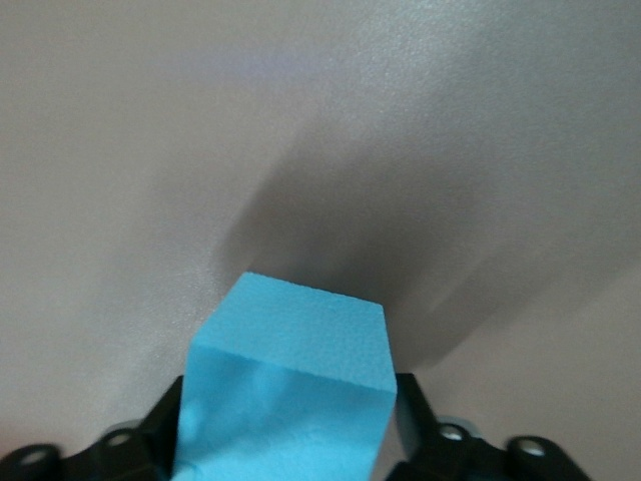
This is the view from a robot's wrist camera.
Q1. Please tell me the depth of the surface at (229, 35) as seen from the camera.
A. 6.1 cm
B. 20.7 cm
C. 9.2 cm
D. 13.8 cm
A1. D

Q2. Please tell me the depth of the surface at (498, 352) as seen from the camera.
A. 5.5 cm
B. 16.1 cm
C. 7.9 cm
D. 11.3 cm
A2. B

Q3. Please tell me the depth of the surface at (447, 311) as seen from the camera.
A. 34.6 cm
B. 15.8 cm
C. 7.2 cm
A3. B

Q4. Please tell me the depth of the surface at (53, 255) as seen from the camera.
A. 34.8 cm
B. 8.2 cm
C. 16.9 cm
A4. C

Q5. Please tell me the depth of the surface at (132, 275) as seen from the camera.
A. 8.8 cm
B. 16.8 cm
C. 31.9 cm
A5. B

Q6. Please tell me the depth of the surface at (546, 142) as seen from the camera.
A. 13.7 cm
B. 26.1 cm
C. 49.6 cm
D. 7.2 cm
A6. A

